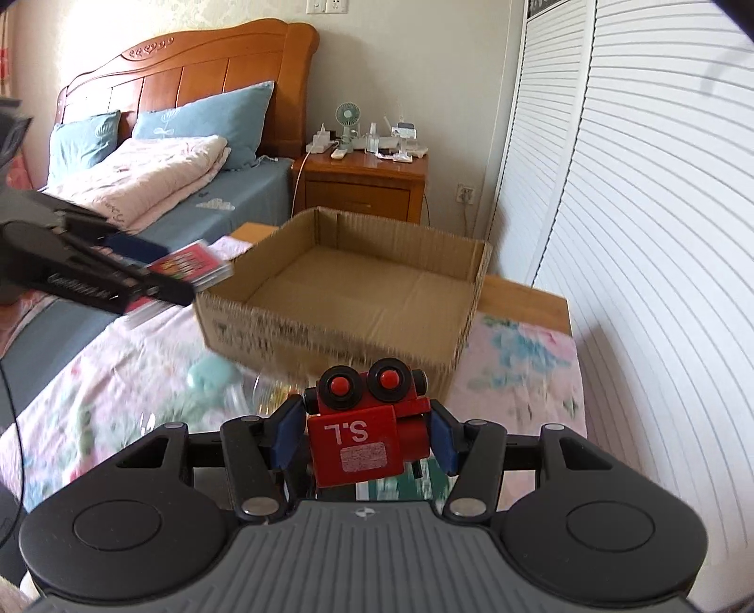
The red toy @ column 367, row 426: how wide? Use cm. 4.0 centimetres
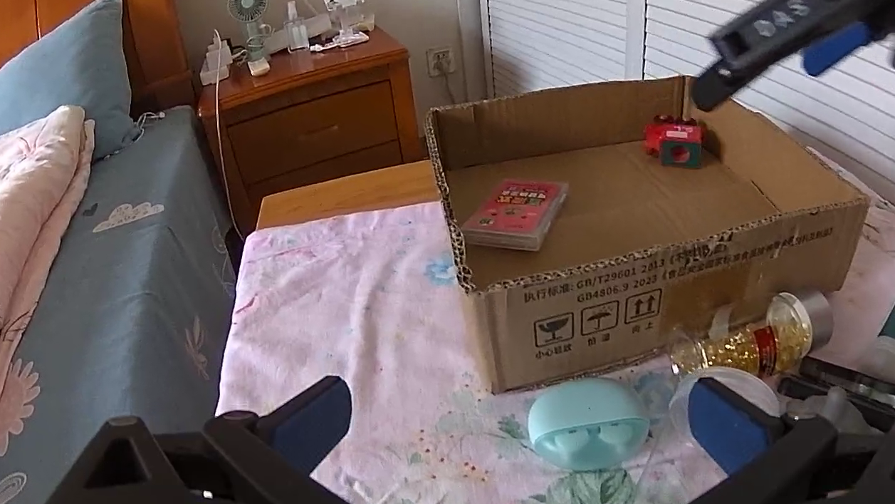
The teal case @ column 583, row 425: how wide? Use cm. 5.2 centimetres
